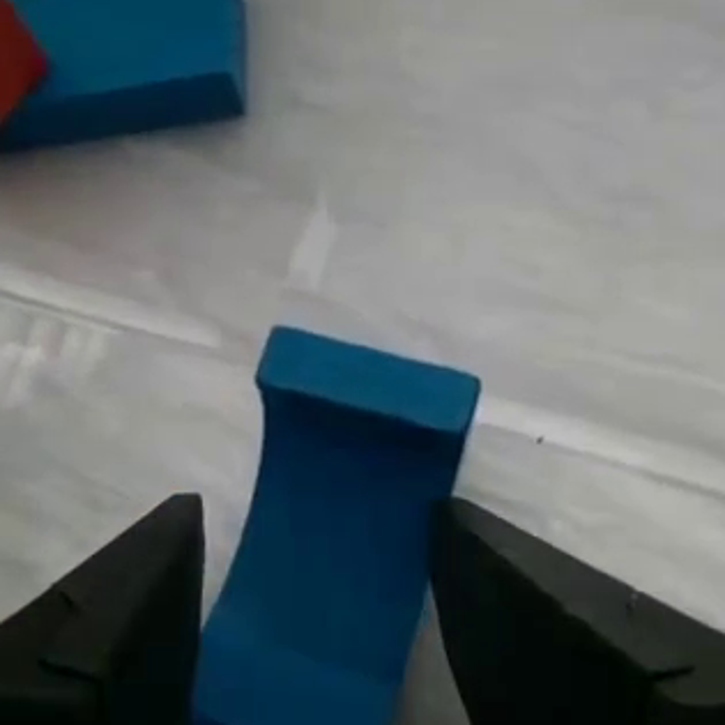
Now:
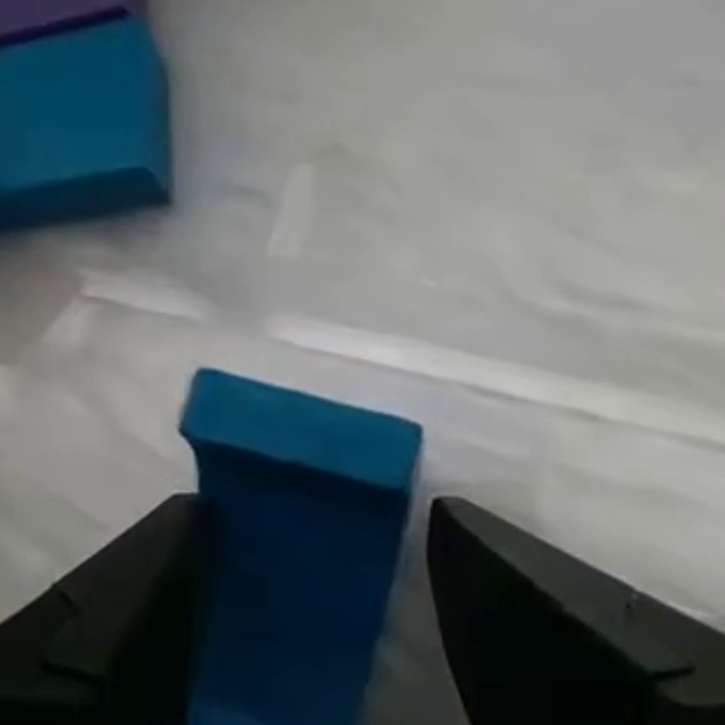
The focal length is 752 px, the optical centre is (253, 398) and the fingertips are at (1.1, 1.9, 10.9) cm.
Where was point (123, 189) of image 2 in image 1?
[204, 97]
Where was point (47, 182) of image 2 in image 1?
[138, 84]
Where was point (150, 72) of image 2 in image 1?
out of view
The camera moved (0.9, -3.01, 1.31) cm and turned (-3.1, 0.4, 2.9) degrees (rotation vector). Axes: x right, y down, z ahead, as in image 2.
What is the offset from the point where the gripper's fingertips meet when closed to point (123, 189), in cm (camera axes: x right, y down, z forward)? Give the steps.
Same point in image 1: (204, 97)
Lens distortion: small
Corrected for the turn = (204, 97) rotated by (3.1, -0.4, -2.9) degrees = (181, 52)
Parallax in y = 52 − 189 = -137 px
Pixels from centre = 52 − 398 = -346 px
Depth = (focal length × move down − pixels from centre × move ahead) / parallax = (752 × (-3.01) − (-346) × 1.31) / (-137) = (-2263.52 − (-453.26)) / (-137) = -1810.26 / (-137) = 13.2 cm
Right of the camera = (x − centre x) × depth / focal length = (123 − 253) × 13.2 / 752 = -2.3 cm
Down from the camera = (y − centre y) × depth / focal length = (189 − 398) × 13.2 / 752 = -3.7 cm
From the fingertips = (right, down, depth) − fingertips = (-2.3, -3.7, 13.2) − (1.1, 1.9, 10.9) = (-3.4, -5.6, 2.3) cm
If I closed now, would that point be between the fingertips? no
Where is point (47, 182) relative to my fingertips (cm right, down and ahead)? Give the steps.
Same point in image 1: (138, 84)
Lens distortion: small
Corrected for the turn = (138, 84) rotated by (3.1, -0.4, -2.9) degrees = (113, 41)
Parallax in y = 41 − 182 = -141 px
Pixels from centre = 41 − 398 = -357 px
Depth = (focal length × move down − pixels from centre × move ahead) / parallax = (752 × (-3.01) − (-357) × 1.31) / (-141) = (-2263.52 − (-467.67)) / (-141) = -1795.85 / (-141) = 12.7 cm
Right of the camera = (x − centre x) × depth / focal length = (47 − 253) × 12.7 / 752 = -3.5 cm
Down from the camera = (y − centre y) × depth / focal length = (182 − 398) × 12.7 / 752 = -3.6 cm
From the fingertips = (right, down, depth) − fingertips = (-3.5, -3.6, 12.7) − (1.1, 1.9, 10.9) = (-4.6, -5.5, 1.8) cm
If I closed now, would that point be between the fingertips? no
